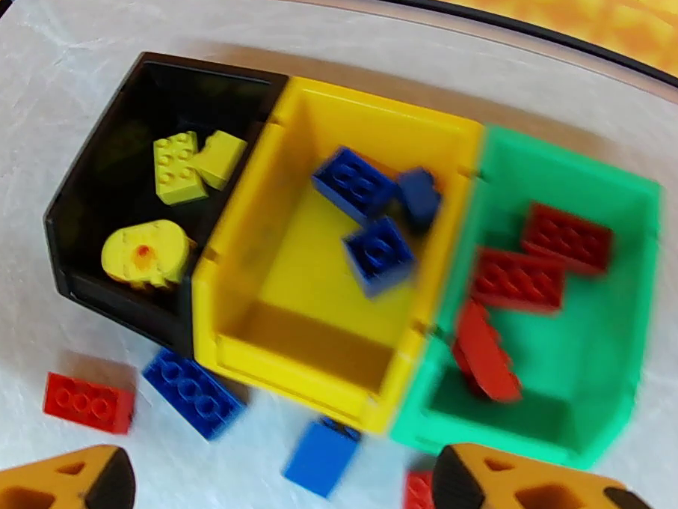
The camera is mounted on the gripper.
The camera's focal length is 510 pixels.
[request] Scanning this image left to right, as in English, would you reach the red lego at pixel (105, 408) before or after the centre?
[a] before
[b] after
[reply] a
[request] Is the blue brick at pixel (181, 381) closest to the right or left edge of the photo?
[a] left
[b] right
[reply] a
